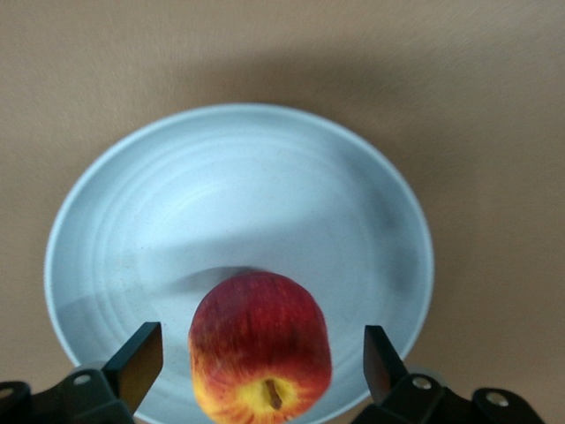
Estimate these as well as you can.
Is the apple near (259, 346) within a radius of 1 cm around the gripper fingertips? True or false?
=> false
